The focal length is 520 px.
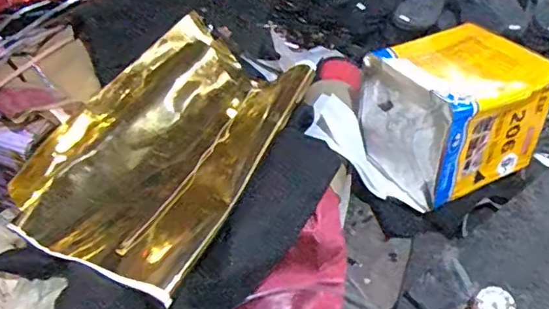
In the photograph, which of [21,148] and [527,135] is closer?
[21,148]

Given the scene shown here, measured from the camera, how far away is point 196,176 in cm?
85.3

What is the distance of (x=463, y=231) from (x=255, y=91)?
0.499 metres

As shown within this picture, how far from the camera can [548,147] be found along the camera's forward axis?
3.628 feet

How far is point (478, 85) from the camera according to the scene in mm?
928

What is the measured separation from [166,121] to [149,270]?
1.027ft

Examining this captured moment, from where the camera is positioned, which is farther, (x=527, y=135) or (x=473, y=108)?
(x=527, y=135)

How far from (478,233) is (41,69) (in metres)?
0.831

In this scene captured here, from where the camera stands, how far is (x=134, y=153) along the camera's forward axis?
0.912m

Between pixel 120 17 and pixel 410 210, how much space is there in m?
0.680

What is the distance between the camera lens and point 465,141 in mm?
879

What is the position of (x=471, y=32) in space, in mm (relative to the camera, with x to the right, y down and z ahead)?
(380, -234, 999)

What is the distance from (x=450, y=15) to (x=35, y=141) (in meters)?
1.191

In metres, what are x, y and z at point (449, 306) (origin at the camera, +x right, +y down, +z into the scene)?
(0.280, 0.243, 0.820)

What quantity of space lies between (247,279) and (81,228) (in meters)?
0.281

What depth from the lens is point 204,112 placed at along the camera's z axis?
38.78 inches

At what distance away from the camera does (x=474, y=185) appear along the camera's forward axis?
97.8 cm

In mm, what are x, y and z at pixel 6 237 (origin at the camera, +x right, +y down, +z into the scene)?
(-462, 143, 887)

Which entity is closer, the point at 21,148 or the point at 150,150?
the point at 21,148

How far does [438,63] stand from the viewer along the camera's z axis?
97.3cm

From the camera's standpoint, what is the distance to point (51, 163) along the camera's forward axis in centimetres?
84.4
